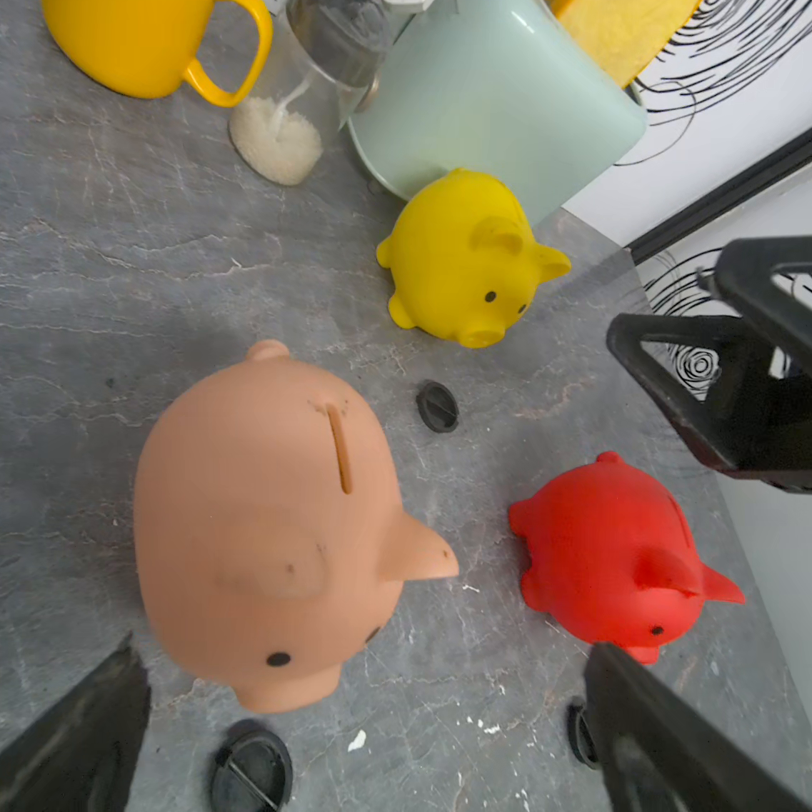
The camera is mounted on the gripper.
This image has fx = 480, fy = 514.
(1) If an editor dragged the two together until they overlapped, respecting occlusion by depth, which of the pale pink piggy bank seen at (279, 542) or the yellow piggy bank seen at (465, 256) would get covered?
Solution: the yellow piggy bank
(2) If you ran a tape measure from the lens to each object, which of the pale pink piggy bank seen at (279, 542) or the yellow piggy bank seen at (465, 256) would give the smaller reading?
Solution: the pale pink piggy bank
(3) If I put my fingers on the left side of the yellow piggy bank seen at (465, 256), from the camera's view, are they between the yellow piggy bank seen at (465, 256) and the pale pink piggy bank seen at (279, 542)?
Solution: yes
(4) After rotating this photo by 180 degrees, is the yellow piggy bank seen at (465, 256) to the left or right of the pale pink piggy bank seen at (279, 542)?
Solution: left
